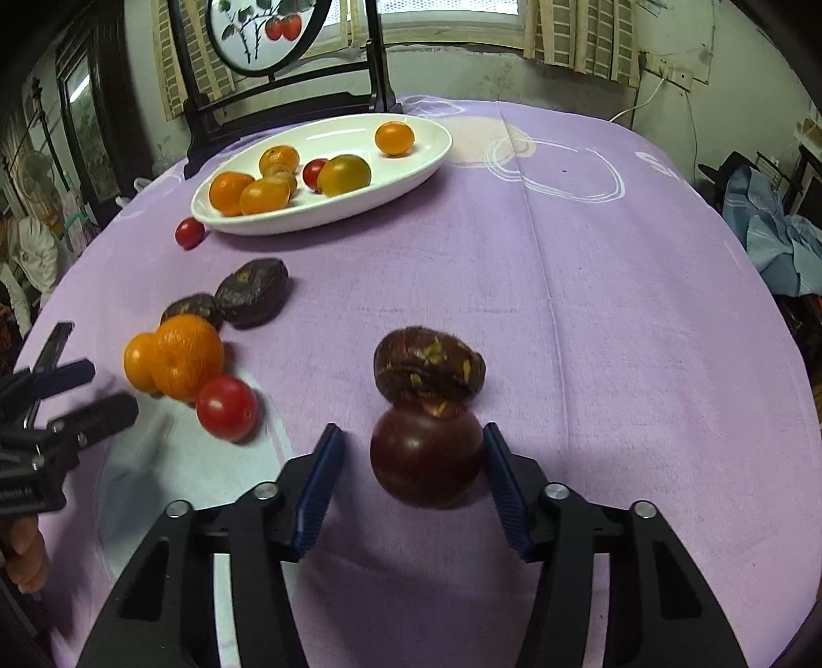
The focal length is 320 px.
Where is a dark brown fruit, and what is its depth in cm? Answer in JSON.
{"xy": [426, 448], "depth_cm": 9.1}
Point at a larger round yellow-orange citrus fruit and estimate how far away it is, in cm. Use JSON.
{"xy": [189, 355], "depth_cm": 12.1}
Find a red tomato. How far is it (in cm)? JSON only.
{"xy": [226, 402], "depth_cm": 11.5}
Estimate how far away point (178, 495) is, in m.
0.111
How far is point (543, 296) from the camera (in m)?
0.162
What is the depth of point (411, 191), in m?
0.239
